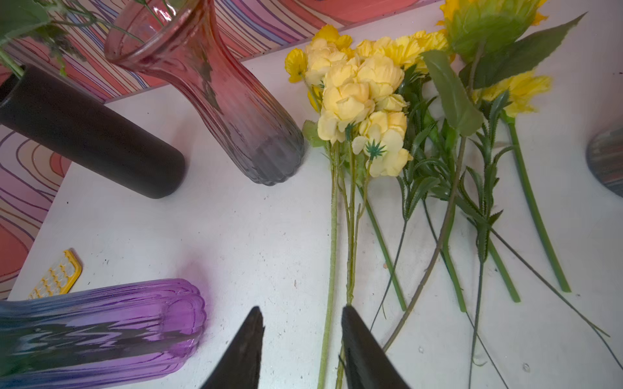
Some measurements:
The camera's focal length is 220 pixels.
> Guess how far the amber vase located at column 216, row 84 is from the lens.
205 mm
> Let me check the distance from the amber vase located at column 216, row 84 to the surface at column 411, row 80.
220 mm
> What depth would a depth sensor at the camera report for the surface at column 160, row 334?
247 mm
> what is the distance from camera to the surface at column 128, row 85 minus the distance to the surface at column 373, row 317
397 mm
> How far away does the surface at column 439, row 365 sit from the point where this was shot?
202 mm
